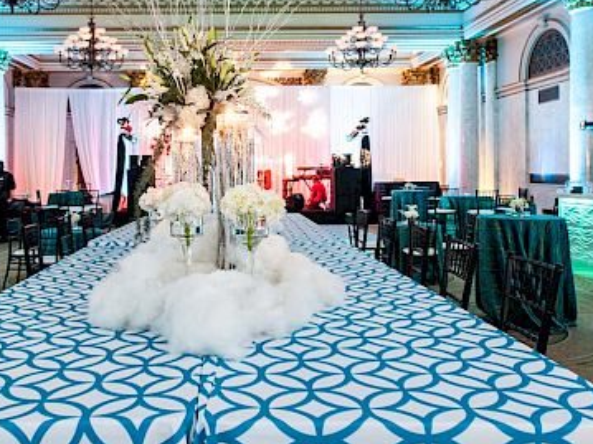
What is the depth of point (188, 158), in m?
2.823
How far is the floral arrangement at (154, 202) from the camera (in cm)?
270.1
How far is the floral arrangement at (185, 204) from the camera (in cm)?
229.7
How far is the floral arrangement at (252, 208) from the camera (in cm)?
226.2
